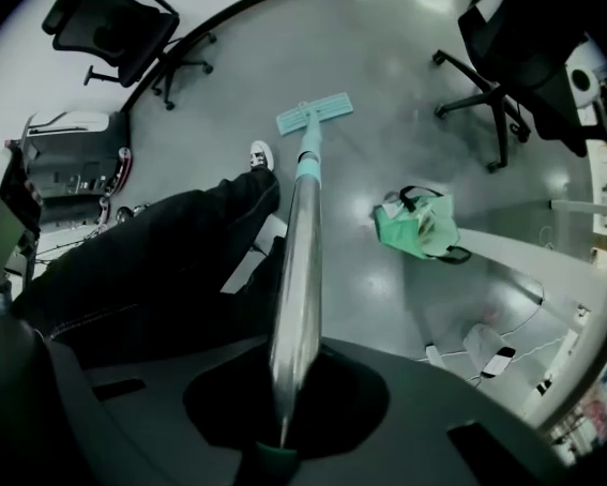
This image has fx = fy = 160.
| the spot at pixel (416, 211) to the spot at pixel (372, 204) dist (centimeters) | 27.2 |
| the spot at pixel (352, 312) to the spot at pixel (363, 215) dist (centimeters) | 50.4 |
| the spot at pixel (224, 112) to the spot at pixel (429, 176) dist (centimeters) | 113.8 |
| the spot at pixel (363, 215) observed depth (centimeters) | 72.3 |
| excess range of the spot at pixel (297, 104) relative to the spot at pixel (416, 211) (centimeters) | 23.1 |
